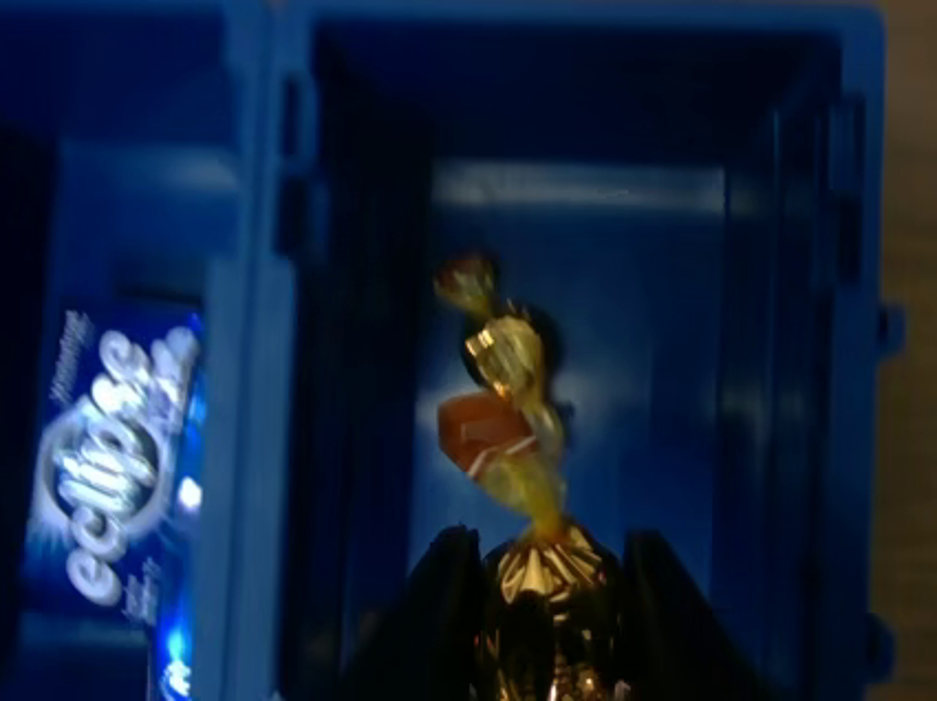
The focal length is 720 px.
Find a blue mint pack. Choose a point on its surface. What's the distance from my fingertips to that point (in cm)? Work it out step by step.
Where the fingertips would meet: at (569, 533), depth ≈ 9.9 cm
Blue mint pack: at (113, 523), depth ≈ 16.8 cm
Forward = object depth − fingertip depth = 16.8 − 9.9 = 6.9 cm
Right of the fingertips ≈ -10.7 cm
Down from the fingertips ≈ 1.9 cm
Straight-line distance = √(forward² + right² + down²) = √(6.9² + (-10.7)² + 1.9²) = 12.9 cm
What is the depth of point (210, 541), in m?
0.11
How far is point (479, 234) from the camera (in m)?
0.20
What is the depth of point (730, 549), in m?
0.17
